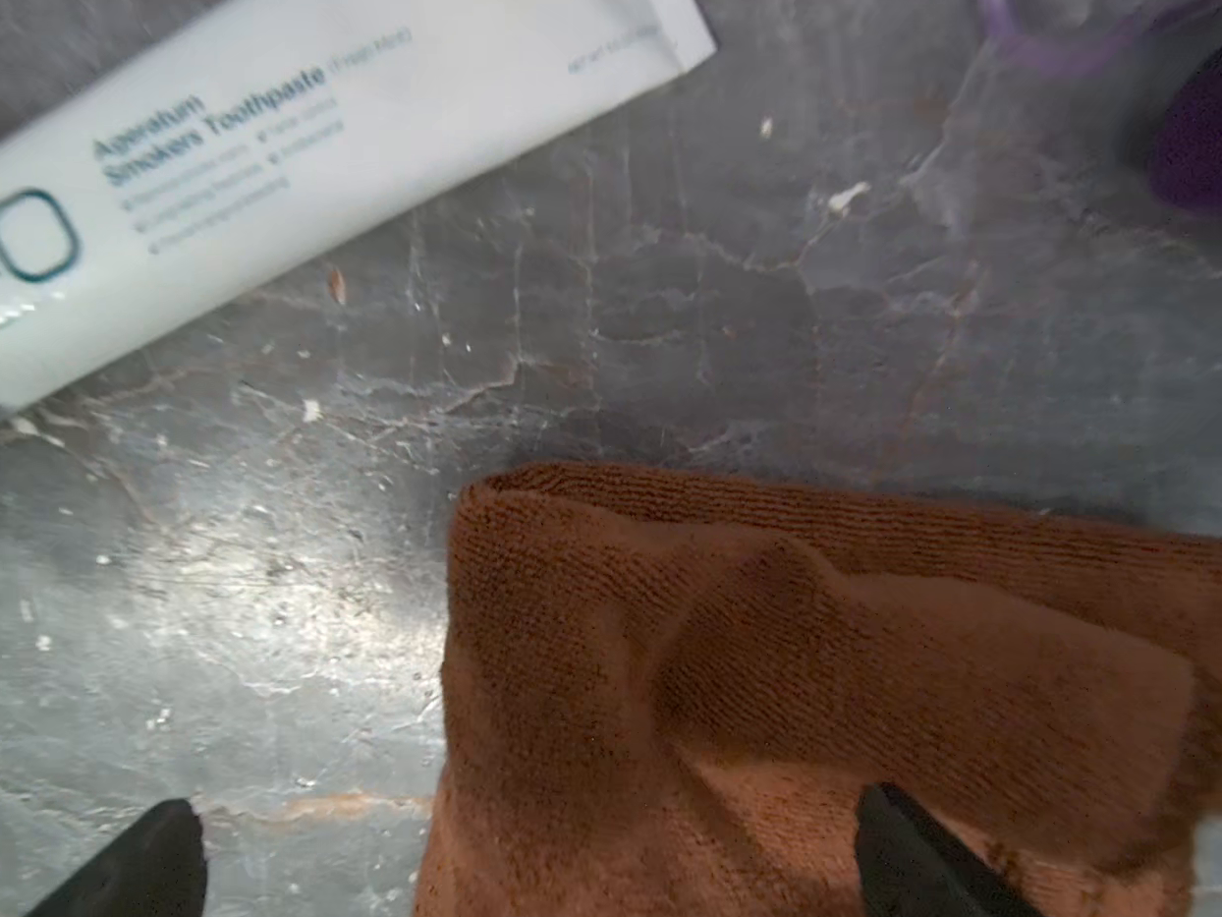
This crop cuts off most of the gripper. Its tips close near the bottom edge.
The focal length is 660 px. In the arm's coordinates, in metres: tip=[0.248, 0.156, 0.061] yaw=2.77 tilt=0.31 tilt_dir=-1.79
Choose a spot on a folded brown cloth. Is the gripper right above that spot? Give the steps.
Folded brown cloth: at (818, 645)
Going straight down, the gripper lands at: (531, 799)
Offset right in the image ≈ 0.048 m
Offset up in the image ≈ 0.023 m
Image right, in the arm's axes = (cos(yaw), sin(yaw)) = (cos(2.77), sin(2.77)) = (-0.932, 0.363)
Image up, in the arm's axes = (-sin(yaw), cos(yaw)) = (-0.363, -0.932)
Move = offset right × image right + offset up × image up = 0.048 × (-0.932, 0.363) + 0.023 × (-0.363, -0.932) = (-0.053, -0.004) m
Goal = tip + move = (0.248, 0.156) + (-0.053, -0.004) = (0.195, 0.152) m
Distance to move = √((-0.053)² + (-0.004)²) = 0.053 m
Lined up (within 0.02 m)? 0.053 ≥ 0.02, so no
